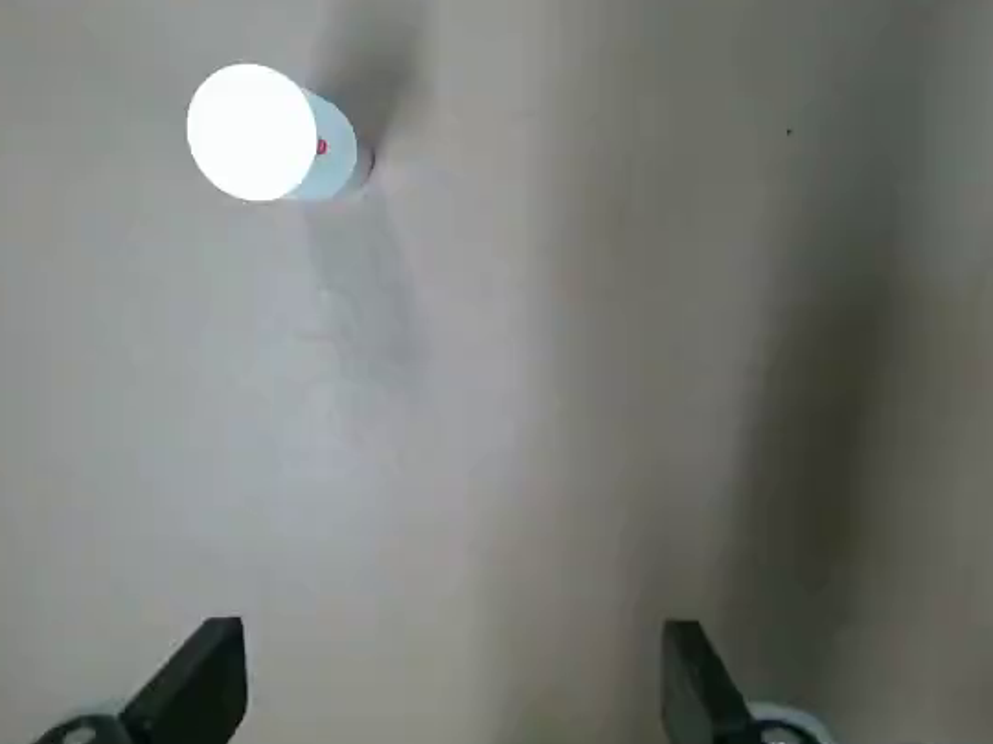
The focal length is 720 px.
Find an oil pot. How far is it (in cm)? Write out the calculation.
Pixel: (256, 135)
Endpoints: (242, 199), (306, 89)
Apparent size = sqrt((306 - 242)^2 + (199 - 89)^2) = 127 px
Real size: about 5.8 cm
Distance from the camera = focal length * real size / apparent size = 720 * 5.8 / 127 = 32.9 cm
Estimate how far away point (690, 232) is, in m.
0.514
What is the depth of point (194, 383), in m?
0.535
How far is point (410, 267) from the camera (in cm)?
51.6
